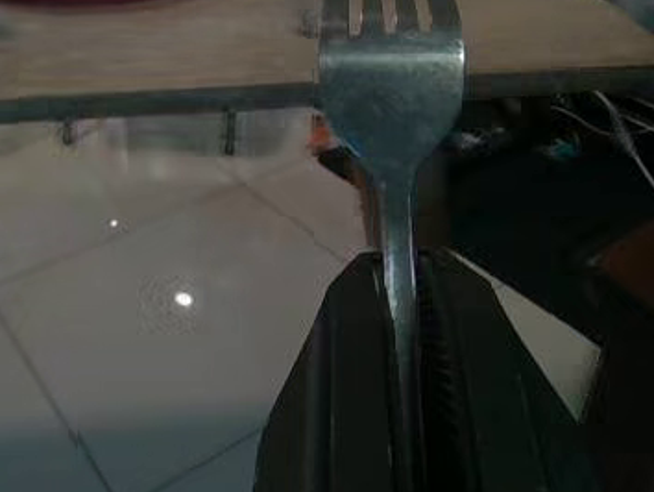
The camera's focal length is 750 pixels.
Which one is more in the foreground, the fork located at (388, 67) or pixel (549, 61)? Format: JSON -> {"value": "fork located at (388, 67)"}
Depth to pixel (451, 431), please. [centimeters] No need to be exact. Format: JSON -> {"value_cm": 7}
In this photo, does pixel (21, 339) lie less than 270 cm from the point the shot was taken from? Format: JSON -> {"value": true}
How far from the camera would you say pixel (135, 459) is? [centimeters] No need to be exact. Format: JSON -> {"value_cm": 105}
